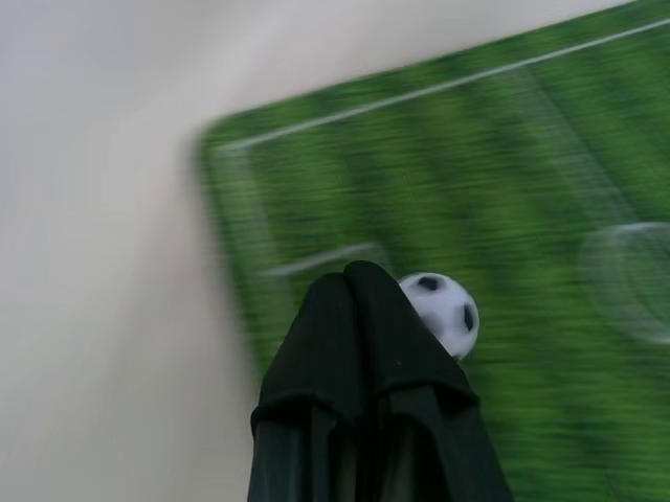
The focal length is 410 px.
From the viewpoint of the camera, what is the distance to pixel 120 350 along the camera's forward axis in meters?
0.12

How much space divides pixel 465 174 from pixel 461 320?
6.1 cm

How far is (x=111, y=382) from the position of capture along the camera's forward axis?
113 mm

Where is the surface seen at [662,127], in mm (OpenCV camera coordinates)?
(114, -42, 140)

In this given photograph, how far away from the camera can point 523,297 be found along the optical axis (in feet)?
0.39

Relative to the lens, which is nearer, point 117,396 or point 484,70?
point 117,396

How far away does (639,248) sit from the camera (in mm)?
124

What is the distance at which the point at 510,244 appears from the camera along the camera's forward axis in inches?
4.97

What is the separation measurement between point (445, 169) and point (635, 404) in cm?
8.5

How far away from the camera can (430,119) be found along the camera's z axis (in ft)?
0.48

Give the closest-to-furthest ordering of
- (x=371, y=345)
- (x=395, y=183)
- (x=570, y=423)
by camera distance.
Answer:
(x=371, y=345) → (x=570, y=423) → (x=395, y=183)

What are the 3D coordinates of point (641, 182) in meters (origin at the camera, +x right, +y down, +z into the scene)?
(0.101, -0.022, 0.132)

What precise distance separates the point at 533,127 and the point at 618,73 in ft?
0.14

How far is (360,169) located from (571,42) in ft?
0.33

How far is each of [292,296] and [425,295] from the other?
0.134 ft

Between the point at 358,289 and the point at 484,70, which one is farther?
the point at 484,70

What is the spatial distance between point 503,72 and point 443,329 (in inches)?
4.40

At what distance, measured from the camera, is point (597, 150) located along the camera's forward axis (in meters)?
0.14

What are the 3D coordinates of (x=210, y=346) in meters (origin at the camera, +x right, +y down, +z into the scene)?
(-0.033, 0.027, 0.115)

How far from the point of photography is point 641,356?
11.2cm

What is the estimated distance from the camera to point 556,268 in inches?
4.83

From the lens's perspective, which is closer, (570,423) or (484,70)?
(570,423)

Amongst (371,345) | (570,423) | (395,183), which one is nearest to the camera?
(371,345)
